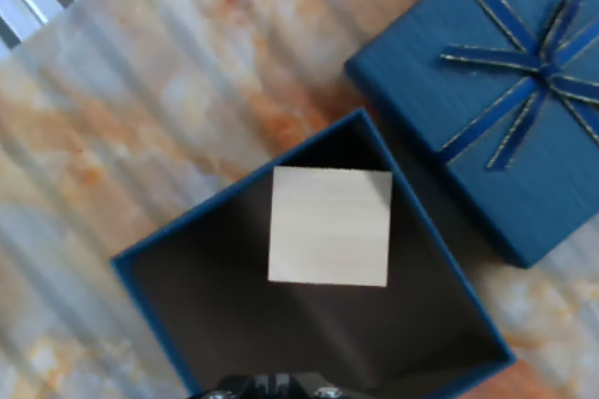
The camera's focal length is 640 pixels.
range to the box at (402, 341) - 37.7 cm.
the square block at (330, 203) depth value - 31.8 cm.
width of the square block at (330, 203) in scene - 5.8 cm.
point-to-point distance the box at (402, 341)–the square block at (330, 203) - 11.0 cm.
